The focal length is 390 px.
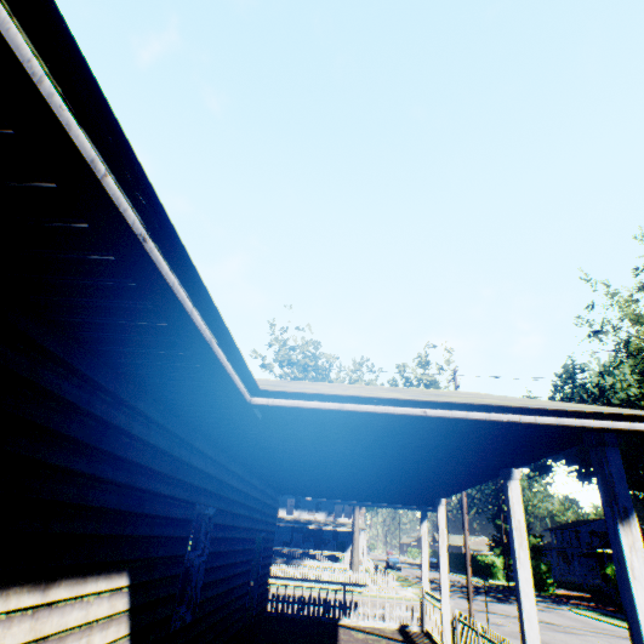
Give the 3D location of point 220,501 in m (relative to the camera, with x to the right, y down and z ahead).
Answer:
(-1.83, 3.25, 6.79)

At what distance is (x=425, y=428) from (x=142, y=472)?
10.5 feet

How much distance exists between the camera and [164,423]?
463 centimetres

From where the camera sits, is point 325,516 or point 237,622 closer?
point 237,622

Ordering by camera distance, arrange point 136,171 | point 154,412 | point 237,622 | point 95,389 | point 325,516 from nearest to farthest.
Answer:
point 136,171 → point 95,389 → point 154,412 → point 237,622 → point 325,516

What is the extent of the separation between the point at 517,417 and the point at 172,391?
3.43 meters

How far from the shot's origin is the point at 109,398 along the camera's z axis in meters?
3.57

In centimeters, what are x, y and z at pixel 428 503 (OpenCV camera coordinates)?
(343, 588, 1199)

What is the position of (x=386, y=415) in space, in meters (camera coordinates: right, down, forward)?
(0.63, 0.93, 3.72)

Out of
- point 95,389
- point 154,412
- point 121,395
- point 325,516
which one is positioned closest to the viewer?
point 95,389

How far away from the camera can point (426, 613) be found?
1098 centimetres

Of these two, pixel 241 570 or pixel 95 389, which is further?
pixel 241 570

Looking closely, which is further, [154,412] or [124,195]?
[154,412]

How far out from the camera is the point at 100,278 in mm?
2308

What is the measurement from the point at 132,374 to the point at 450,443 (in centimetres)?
388

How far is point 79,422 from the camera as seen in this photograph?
318 cm

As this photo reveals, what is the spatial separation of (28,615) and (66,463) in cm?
104

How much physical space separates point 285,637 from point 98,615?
24.9ft

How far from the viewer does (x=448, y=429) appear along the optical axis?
4.45 metres

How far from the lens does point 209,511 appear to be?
623 cm

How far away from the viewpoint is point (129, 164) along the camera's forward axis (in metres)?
1.54

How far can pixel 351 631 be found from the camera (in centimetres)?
1015

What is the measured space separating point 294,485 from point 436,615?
5.16m
